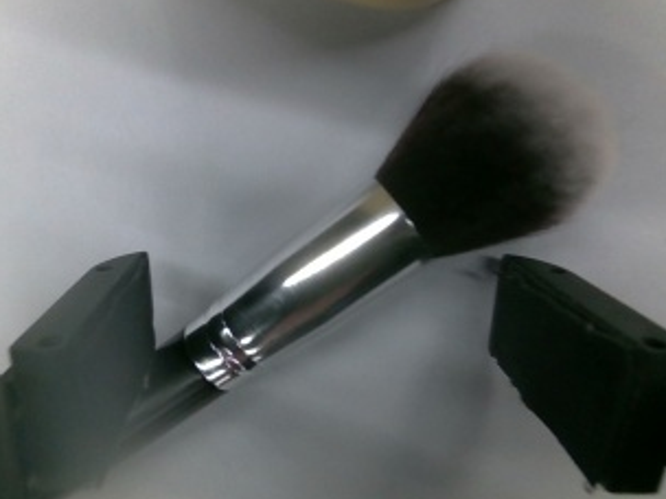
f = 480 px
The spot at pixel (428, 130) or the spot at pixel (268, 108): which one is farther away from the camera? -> spot at pixel (268, 108)
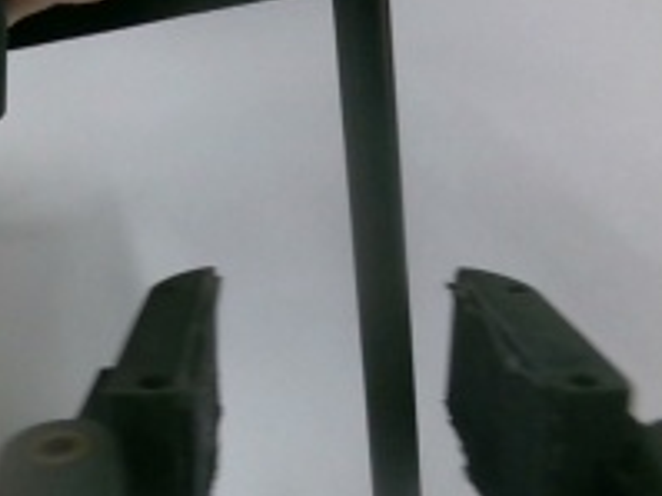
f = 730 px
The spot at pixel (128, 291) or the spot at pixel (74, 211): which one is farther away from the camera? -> spot at pixel (74, 211)
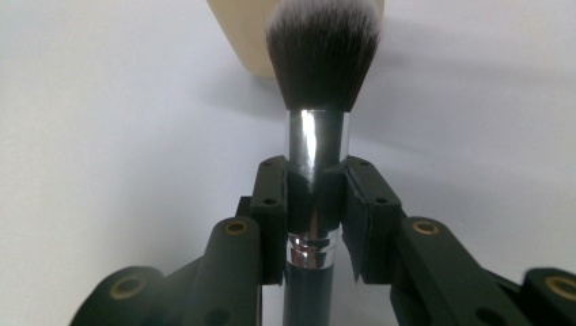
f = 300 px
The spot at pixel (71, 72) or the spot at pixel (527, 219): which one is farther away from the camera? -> spot at pixel (71, 72)
